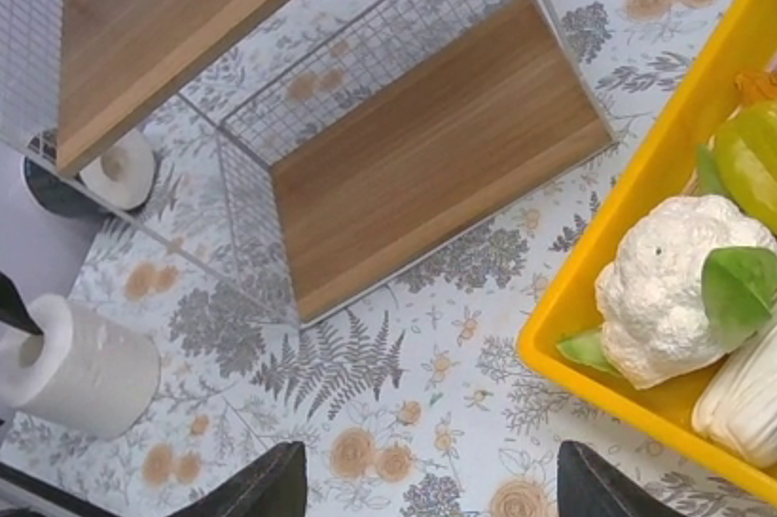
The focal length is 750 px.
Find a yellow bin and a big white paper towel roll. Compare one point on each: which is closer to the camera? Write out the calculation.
Yellow bin: at (749, 35), depth ≈ 47.8 cm
Big white paper towel roll: at (84, 375), depth ≈ 65.1 cm
Comparison: 47.8 < 65.1
Answer: yellow bin
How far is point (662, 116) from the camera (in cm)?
46.8
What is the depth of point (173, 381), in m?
0.707
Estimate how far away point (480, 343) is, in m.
0.552
